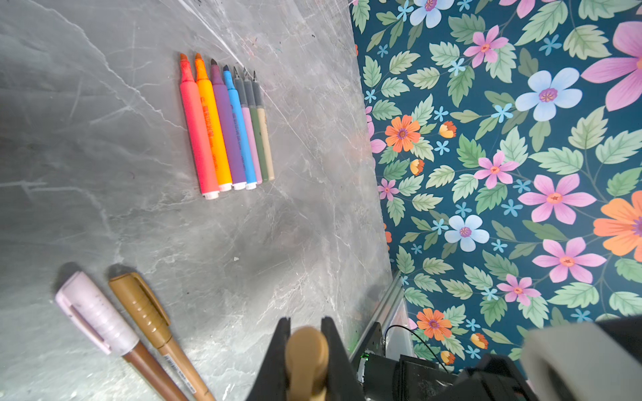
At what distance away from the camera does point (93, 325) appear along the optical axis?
142 mm

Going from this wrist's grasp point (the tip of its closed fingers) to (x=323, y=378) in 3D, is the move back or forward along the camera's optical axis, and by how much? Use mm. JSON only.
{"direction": "back", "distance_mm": 30}

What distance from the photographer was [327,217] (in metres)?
0.38

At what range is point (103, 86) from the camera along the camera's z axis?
0.530ft

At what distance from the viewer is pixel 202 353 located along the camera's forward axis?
19.9 cm

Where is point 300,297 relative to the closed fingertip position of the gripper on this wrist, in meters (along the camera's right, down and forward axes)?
(-0.010, 0.071, 0.213)

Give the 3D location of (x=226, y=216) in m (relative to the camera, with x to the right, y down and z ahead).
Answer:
(-0.084, 0.013, 0.230)

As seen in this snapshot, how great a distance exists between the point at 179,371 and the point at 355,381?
18.0 cm

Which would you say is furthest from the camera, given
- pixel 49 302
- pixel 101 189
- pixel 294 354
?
pixel 101 189

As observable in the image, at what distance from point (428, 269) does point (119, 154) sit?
0.69 m

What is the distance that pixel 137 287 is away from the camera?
159 mm

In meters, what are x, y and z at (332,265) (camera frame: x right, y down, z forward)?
(0.042, 0.099, 0.381)

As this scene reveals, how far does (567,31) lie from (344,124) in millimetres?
423

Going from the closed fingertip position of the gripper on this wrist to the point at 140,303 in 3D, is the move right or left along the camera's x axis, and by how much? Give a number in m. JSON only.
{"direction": "left", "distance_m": 0.117}

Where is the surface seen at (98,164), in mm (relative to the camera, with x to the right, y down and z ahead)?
(-145, -25, 156)

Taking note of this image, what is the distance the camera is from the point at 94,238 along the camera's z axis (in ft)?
0.49

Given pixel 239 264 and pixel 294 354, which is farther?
pixel 239 264

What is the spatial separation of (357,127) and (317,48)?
0.587 ft

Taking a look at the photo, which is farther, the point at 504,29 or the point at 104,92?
the point at 504,29

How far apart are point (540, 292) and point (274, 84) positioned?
26.72 inches

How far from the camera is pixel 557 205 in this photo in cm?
45.6

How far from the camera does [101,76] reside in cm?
16.2

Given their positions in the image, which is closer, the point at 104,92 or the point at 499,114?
the point at 104,92

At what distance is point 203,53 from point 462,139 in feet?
1.83

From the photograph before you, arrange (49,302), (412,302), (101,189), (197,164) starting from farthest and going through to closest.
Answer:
(412,302) > (197,164) > (101,189) > (49,302)

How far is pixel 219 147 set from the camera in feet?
0.71

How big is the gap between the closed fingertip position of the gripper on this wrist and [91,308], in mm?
140
